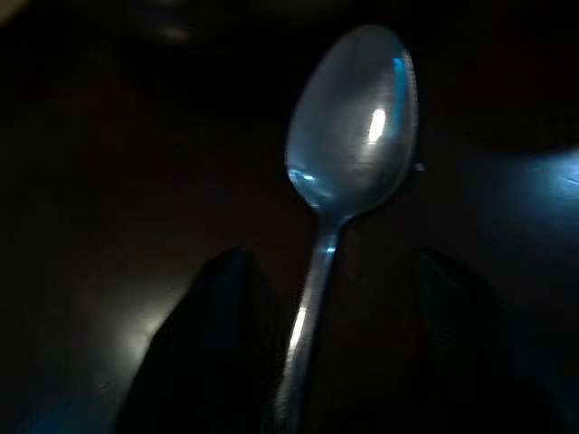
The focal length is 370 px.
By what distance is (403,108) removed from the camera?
0.097 metres

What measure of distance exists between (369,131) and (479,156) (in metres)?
0.031

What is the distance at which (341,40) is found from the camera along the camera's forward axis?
10.4 centimetres

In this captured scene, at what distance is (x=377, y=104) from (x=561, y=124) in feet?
0.167

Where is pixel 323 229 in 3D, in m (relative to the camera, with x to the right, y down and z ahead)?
(0.009, 0.004, 0.098)

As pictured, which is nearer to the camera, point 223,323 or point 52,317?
point 223,323

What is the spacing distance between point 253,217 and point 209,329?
39 mm

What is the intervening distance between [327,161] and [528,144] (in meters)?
0.055

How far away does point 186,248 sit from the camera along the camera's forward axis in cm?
10.4

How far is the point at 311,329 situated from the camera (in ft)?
0.292

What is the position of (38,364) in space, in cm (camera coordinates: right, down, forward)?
(-7.0, 4.3, 10.0)

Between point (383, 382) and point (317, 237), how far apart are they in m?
0.039

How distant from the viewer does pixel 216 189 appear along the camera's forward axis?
10.9cm

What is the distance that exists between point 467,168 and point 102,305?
0.360 feet

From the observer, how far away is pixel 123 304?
102 mm

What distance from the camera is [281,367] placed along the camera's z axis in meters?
0.086

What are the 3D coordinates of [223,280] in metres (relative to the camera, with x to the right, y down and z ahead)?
(-0.016, 0.016, 0.088)

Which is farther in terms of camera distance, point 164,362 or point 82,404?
point 82,404

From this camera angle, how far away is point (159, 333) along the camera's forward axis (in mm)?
71

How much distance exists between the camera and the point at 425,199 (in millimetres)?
98

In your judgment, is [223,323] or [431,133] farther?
[431,133]
